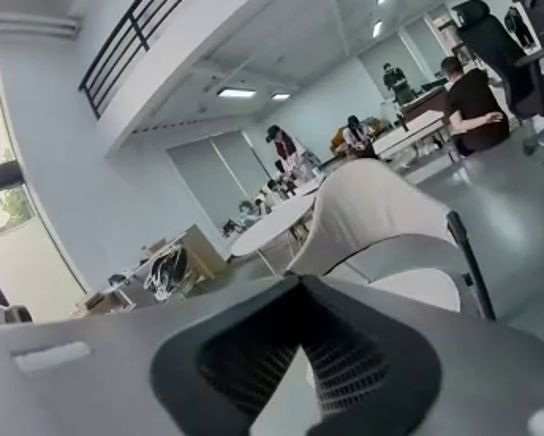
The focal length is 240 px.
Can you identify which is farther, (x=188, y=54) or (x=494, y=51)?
(x=188, y=54)

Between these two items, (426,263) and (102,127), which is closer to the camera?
(426,263)

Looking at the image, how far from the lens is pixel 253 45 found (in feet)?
10.048

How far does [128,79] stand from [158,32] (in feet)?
2.322

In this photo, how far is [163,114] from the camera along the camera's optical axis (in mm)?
3821

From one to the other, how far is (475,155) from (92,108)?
5.282m

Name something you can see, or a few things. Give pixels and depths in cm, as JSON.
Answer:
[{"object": "chair", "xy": [377, 210], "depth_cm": 70.2}]

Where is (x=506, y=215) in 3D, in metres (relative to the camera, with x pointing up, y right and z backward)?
(-0.063, 1.260, -0.953)

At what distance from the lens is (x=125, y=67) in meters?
2.692

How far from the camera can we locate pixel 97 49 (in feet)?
8.775

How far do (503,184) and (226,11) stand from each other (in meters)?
2.768

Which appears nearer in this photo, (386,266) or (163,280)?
(386,266)

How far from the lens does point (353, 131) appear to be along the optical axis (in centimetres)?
366.9

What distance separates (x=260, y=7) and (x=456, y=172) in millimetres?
2823

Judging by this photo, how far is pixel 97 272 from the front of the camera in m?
2.915

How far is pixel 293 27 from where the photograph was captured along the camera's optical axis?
2994 mm

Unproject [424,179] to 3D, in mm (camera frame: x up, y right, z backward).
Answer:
(324, 1480, -2018)

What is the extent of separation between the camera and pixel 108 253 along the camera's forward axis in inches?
122.43
